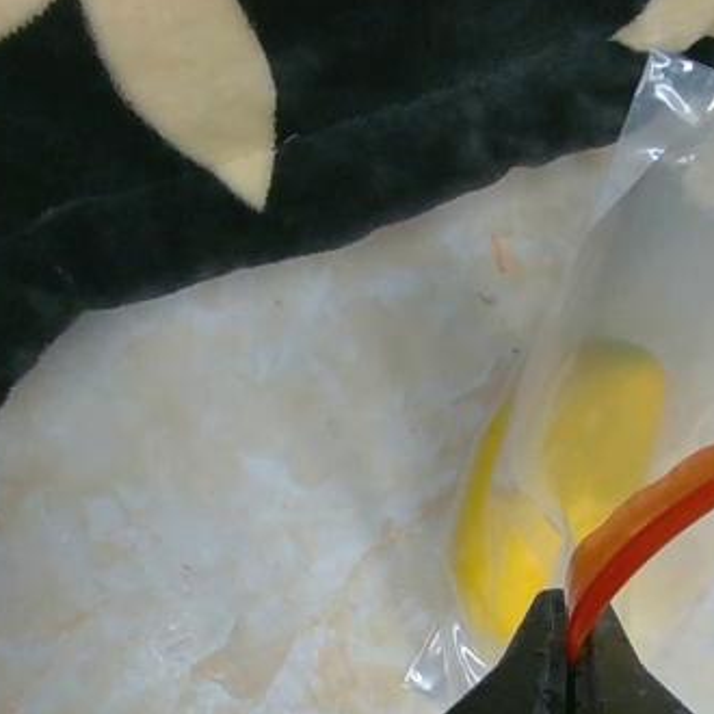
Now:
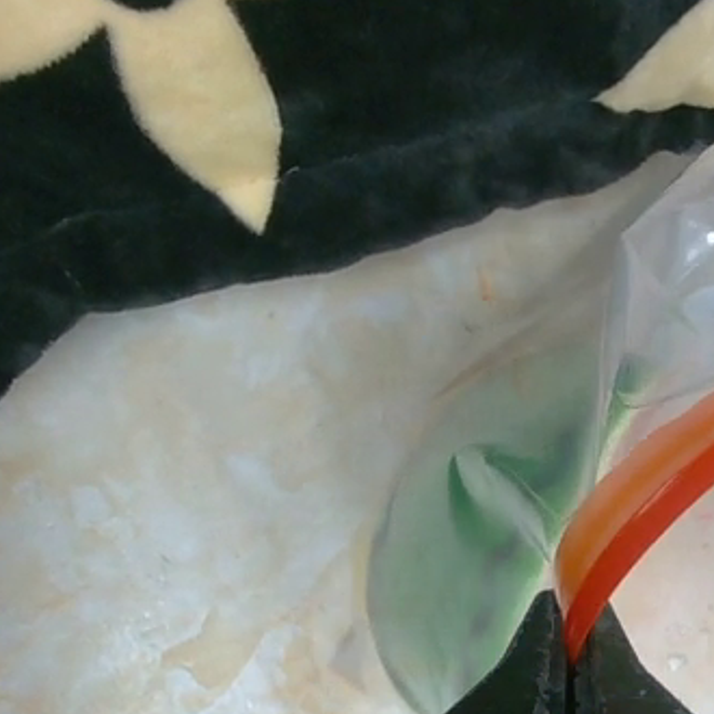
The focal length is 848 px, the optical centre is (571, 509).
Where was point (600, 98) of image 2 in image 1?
[617, 36]
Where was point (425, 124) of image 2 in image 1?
[430, 78]
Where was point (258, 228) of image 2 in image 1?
[258, 205]
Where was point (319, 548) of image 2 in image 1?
[346, 545]
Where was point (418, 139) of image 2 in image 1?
[424, 95]
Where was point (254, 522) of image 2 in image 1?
[276, 523]
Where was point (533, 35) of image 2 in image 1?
out of view
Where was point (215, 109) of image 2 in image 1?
[202, 73]
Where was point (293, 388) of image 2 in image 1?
[306, 378]
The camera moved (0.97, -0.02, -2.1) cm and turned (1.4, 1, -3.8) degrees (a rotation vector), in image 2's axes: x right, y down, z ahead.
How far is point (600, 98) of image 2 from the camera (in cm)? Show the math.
In image 1: (617, 36)
Lens distortion: small
Corrected for the turn = (617, 36) rotated by (-1.4, -1, 3.8) degrees = (632, 67)
Parallax in x = 632 - 600 = 32 px
Pixels from centre = 632 - 571 = 61 px
Depth = (focal length * move right - pixels from centre * move ahead) / parallax = (848 * 0.97 - 61 * (-2.1)) / 32 = (822.56 - (-128.1)) / 32 = 950.66 / 32 = 29.7 cm
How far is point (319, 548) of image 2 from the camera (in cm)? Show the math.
In image 1: (346, 545)
Lens distortion: small
Corrected for the turn = (346, 545) rotated by (-1.4, -1, 3.8) degrees = (327, 550)
Parallax in x = 327 - 319 = 8 px, too small to triangulate
Depth by eye: about 36.2 cm
